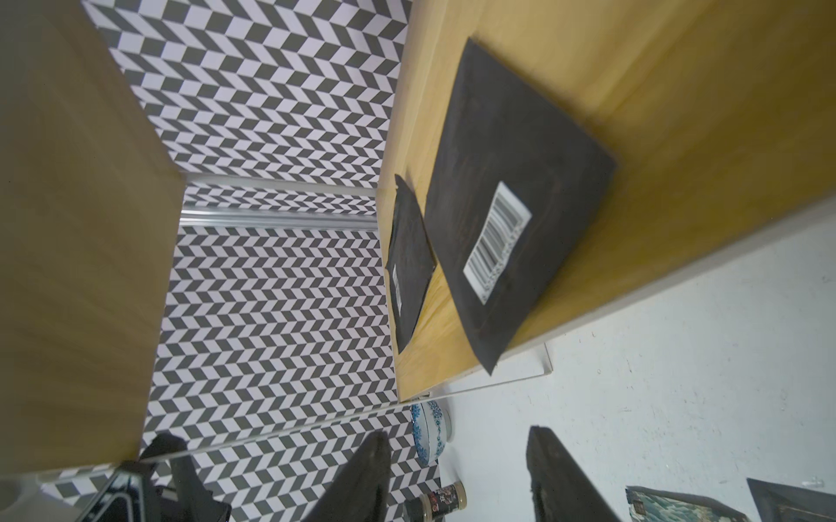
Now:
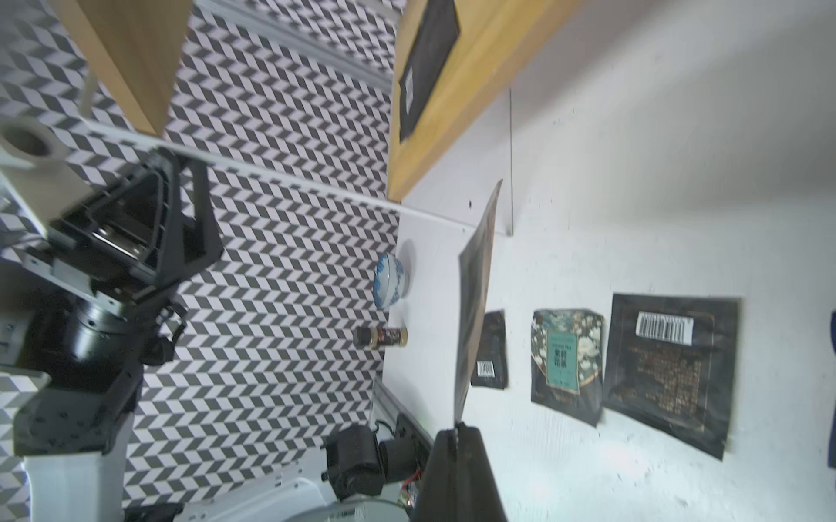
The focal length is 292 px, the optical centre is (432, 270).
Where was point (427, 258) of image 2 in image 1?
[458, 400]
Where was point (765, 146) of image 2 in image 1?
out of view
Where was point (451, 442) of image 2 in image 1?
on the gripper
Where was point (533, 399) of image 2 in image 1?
out of view
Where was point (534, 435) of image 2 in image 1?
out of view
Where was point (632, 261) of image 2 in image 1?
[753, 425]
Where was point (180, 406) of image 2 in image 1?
out of view
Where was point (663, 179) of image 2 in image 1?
[742, 306]
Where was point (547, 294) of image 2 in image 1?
[636, 465]
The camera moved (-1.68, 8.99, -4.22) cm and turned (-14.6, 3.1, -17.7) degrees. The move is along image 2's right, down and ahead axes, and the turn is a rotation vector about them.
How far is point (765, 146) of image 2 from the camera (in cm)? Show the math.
Match in image 1: out of view, so can't triangulate
Depth by eye: about 17.3 cm
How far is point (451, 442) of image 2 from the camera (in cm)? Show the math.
Match in image 1: it moves with the camera, so can't triangulate
Depth by eye: about 8.1 cm
